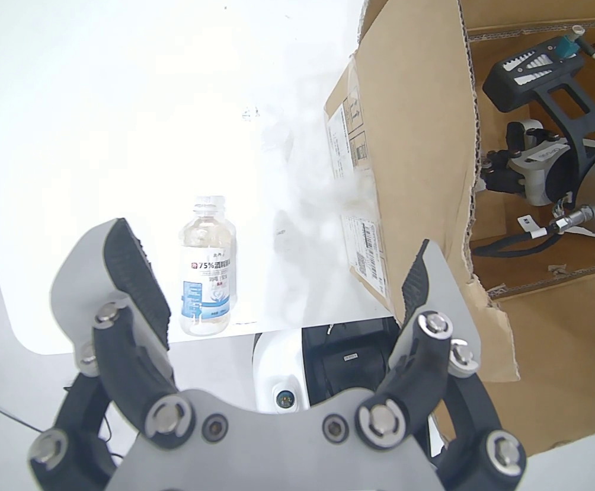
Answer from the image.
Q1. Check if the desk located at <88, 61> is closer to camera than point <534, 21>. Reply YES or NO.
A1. NO

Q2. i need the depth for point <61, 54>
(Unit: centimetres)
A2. 32.7 centimeters

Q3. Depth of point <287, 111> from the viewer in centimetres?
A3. 37.6 centimeters

